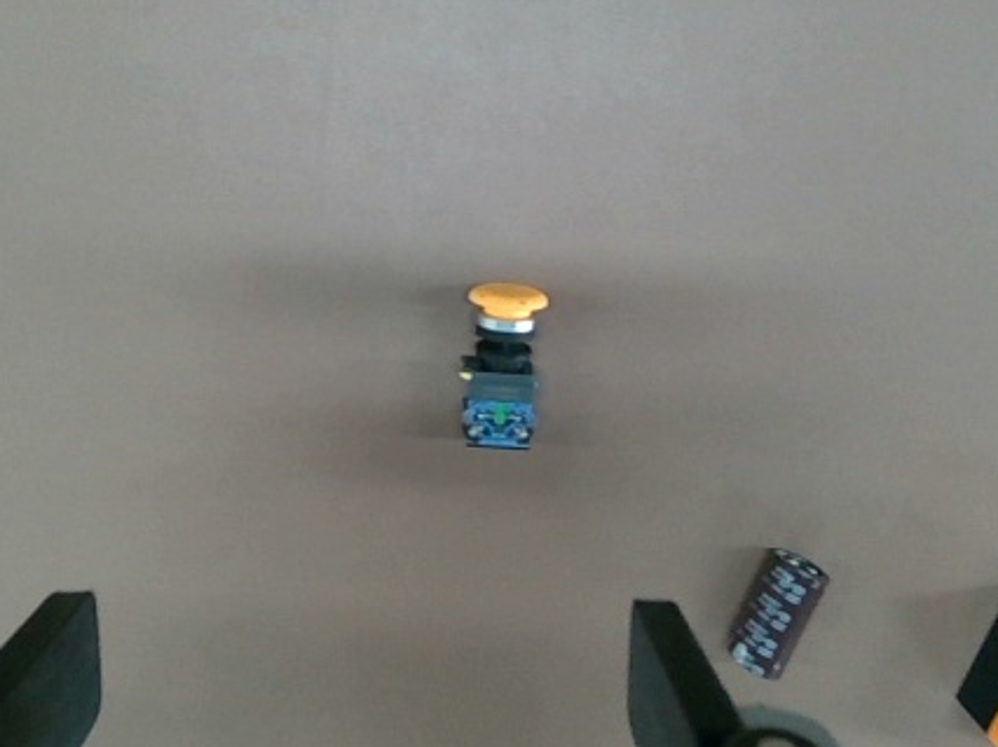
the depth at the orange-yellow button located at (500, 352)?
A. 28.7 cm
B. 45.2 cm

B

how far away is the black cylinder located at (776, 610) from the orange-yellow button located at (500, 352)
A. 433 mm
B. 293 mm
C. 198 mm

C

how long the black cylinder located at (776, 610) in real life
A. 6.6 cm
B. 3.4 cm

A

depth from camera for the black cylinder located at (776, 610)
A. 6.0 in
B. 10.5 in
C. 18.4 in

C

